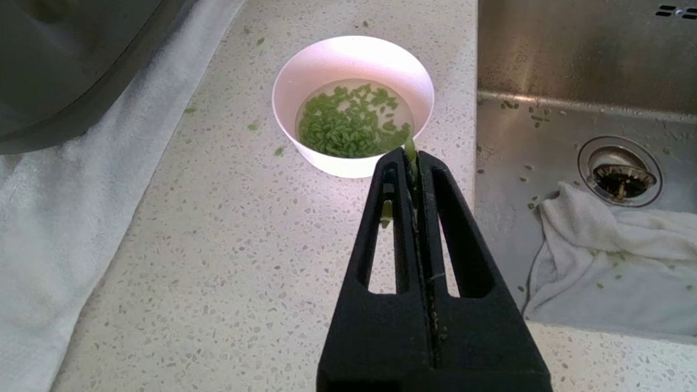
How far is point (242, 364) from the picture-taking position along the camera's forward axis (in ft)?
0.932

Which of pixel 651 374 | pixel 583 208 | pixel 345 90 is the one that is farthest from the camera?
pixel 583 208

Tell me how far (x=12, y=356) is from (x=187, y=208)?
5.82 inches

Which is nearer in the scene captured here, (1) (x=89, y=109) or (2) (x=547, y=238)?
(1) (x=89, y=109)

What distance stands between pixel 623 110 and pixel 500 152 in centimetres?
20.6

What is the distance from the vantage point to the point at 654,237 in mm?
511

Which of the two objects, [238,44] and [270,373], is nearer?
[270,373]

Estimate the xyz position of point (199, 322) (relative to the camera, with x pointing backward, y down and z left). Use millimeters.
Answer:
(-299, 85, 101)

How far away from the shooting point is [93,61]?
266 millimetres

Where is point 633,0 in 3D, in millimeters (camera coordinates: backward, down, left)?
(-477, -230, -335)

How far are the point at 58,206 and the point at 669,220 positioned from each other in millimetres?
670

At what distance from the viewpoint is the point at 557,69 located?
22.56 inches

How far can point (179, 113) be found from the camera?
0.370 m

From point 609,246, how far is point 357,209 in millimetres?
370

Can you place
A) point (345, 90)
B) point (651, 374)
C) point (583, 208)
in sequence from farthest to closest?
point (583, 208)
point (345, 90)
point (651, 374)

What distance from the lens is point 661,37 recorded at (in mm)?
511

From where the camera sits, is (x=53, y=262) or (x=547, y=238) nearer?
(x=53, y=262)

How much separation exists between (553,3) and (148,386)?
55.5 cm

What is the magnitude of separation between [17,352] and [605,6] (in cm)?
65.3

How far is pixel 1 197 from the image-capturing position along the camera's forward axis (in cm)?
35.3

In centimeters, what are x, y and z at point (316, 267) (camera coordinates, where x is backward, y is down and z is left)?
(-31.0, 5.0, 2.3)

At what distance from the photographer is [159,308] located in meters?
0.305

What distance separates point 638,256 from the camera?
0.512 metres
